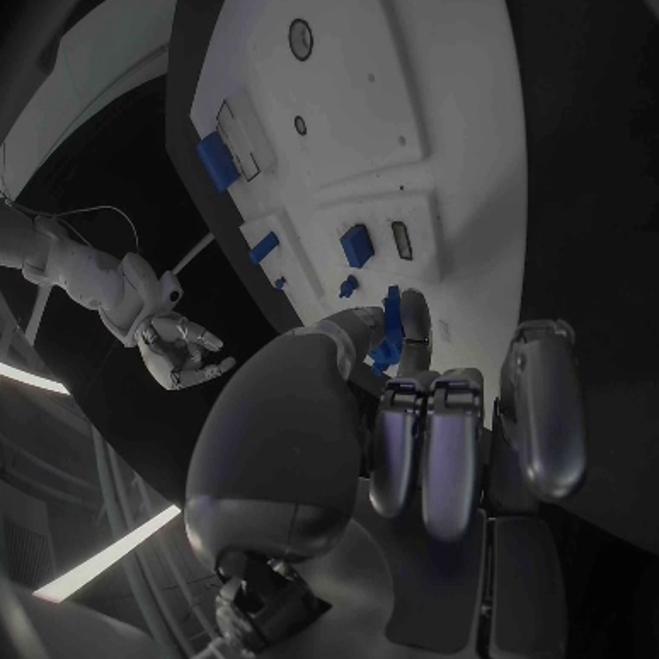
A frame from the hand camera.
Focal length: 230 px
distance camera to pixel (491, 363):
145 mm
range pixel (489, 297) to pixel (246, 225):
325 mm
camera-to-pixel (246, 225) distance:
329 mm
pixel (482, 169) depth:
85 mm
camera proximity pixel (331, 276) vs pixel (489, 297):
Pixel (489, 297)
